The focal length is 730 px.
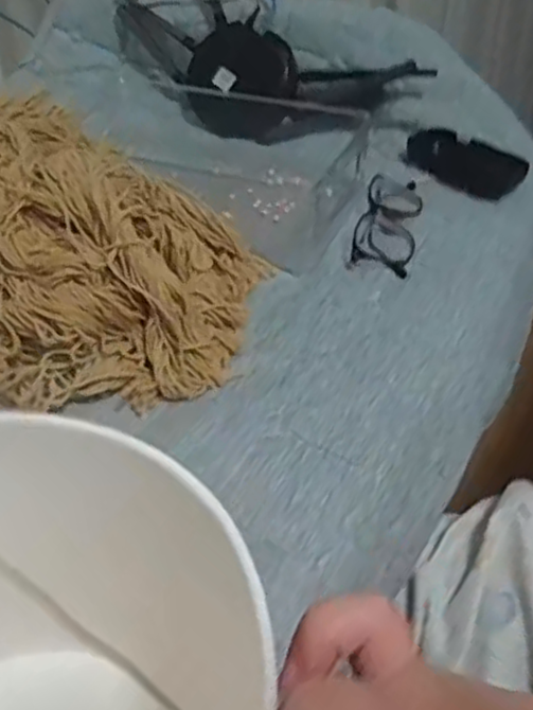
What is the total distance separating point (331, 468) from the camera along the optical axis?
41.2 cm

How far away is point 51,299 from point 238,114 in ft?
1.28

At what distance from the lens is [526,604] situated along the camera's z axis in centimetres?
51.8

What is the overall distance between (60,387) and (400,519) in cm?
20.9

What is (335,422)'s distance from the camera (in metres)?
0.44

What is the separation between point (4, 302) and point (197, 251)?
0.13m

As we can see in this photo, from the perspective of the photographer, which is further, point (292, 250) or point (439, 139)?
point (439, 139)

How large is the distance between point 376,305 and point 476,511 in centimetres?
18.0

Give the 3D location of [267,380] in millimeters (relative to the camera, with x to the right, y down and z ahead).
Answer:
(1, 15, 464)

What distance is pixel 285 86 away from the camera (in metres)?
0.74

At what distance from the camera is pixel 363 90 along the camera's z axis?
0.71m

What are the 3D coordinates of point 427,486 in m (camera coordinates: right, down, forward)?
(0.097, 0.078, 0.457)

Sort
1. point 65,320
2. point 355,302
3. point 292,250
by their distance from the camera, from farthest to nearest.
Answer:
point 292,250 → point 355,302 → point 65,320

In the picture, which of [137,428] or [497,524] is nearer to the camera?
[137,428]

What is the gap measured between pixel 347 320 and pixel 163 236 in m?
0.14

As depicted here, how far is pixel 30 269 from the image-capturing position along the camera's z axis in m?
0.44

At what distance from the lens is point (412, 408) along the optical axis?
0.45 metres

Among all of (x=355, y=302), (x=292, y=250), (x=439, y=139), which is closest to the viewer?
(x=355, y=302)

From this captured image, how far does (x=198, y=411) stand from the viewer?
1.441ft

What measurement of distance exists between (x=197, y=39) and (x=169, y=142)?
0.448 feet

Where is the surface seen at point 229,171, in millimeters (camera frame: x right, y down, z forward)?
(-35, -172, 669)

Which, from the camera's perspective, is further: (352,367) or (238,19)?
(238,19)

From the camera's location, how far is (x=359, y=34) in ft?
2.29
